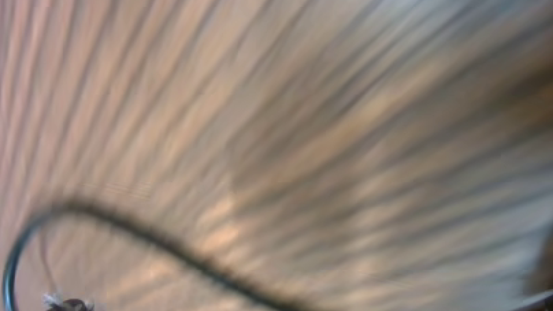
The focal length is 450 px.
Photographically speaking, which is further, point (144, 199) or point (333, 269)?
point (144, 199)

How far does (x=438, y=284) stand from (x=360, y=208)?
0.094 feet

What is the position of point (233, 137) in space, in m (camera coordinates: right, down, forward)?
(-0.012, -0.005, 0.129)

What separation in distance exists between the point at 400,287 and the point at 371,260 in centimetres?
1.1

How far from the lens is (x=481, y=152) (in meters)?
0.092

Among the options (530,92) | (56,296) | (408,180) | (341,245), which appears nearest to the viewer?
(530,92)

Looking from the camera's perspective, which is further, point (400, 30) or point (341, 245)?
point (341, 245)

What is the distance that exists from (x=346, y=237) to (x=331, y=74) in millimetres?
47

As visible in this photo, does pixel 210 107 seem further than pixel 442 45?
Yes

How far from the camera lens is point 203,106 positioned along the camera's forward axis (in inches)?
5.12

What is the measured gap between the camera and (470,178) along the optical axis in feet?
0.314

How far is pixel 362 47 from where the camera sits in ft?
0.316

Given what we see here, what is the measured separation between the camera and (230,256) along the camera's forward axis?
0.507 ft

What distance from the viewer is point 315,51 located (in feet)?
0.338

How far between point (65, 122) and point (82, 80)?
0.082 feet

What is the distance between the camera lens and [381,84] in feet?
0.321

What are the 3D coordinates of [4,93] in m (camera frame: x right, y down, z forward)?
(-0.105, -0.024, 0.184)

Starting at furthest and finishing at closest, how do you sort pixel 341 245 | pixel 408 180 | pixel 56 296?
pixel 56 296, pixel 341 245, pixel 408 180

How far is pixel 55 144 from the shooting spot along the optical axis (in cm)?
18.1

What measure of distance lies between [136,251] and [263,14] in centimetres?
12.0

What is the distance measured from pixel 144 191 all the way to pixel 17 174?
82 mm

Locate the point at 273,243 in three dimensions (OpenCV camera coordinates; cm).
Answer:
(-0.1, 2.8, 14.0)

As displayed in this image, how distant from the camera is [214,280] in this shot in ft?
0.545
